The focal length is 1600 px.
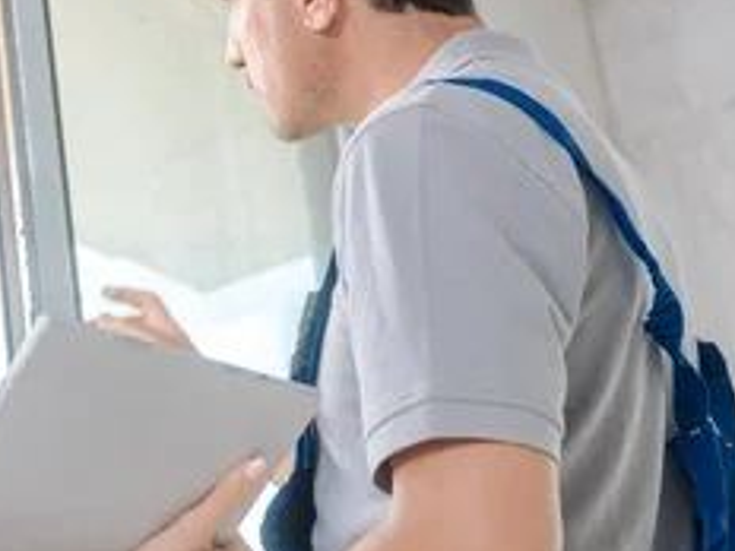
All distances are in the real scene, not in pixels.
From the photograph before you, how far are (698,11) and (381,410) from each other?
2929 mm

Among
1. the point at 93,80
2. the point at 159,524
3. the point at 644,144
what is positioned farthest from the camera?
the point at 644,144

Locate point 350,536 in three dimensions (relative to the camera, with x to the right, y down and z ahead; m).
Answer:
(-0.01, 0.20, 1.20)

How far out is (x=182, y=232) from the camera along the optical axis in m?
2.50

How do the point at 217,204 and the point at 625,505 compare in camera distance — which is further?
the point at 217,204

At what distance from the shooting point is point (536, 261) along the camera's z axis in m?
1.14

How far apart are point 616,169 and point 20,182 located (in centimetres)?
90

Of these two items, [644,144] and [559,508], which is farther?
[644,144]

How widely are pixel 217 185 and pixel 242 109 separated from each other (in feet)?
0.68

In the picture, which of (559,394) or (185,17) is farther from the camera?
(185,17)

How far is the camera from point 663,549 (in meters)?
1.30

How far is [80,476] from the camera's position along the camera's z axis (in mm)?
904

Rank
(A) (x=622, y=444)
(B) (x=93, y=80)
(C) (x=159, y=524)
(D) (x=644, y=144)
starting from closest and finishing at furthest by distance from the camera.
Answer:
(C) (x=159, y=524)
(A) (x=622, y=444)
(B) (x=93, y=80)
(D) (x=644, y=144)

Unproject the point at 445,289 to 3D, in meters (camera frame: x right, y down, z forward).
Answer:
(0.05, 0.01, 1.10)

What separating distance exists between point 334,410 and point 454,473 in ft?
0.62

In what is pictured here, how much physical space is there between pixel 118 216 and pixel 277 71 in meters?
0.88

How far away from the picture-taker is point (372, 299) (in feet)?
3.72

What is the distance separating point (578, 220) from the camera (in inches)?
46.5

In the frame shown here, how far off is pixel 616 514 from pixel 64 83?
128cm

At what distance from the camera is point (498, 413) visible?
3.50ft

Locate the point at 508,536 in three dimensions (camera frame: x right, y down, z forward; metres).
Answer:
(0.09, 0.17, 1.06)

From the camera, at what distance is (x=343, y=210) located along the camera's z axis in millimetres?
1203

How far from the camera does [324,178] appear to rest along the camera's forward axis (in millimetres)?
2981
